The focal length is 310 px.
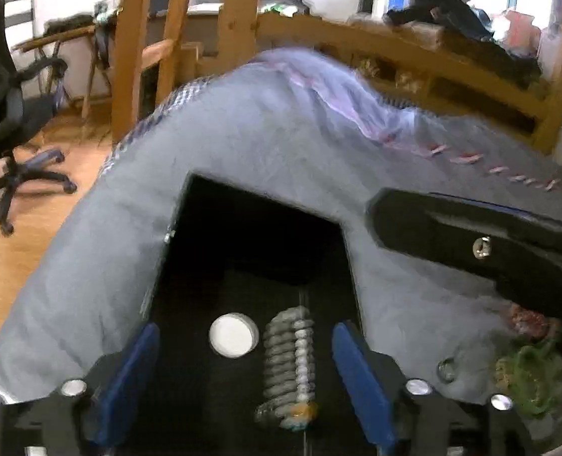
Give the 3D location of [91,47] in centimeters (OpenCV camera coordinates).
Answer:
(-104.2, -107.5, 131.5)

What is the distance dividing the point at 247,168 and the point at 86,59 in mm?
2137

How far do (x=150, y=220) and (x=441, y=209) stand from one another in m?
0.21

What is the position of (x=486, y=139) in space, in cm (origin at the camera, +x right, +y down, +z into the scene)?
(46.9, -20.7, 56.9)

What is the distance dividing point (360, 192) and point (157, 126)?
0.24 metres

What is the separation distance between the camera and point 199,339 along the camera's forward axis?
18.7 centimetres

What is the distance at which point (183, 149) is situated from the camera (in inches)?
11.38

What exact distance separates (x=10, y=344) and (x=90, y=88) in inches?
73.94

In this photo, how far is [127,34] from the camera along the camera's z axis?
398 mm

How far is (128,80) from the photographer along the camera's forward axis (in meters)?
0.46

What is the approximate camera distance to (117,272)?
18.6 centimetres

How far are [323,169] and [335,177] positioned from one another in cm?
1.6

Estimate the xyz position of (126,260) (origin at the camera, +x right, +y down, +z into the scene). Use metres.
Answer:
(-0.107, 0.022, 0.196)

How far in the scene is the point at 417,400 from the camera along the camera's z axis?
63 millimetres

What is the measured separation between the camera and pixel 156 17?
49.00 inches

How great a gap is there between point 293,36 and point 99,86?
1670 mm

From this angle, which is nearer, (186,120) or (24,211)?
(186,120)

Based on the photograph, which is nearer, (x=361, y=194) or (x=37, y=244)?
(x=361, y=194)

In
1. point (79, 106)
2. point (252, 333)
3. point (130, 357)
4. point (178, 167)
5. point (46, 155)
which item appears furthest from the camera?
point (79, 106)

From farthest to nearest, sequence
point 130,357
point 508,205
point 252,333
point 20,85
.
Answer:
1. point 20,85
2. point 508,205
3. point 252,333
4. point 130,357

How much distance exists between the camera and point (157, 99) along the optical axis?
2.396ft

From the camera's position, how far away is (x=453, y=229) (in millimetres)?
70

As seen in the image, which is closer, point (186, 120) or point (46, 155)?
point (186, 120)
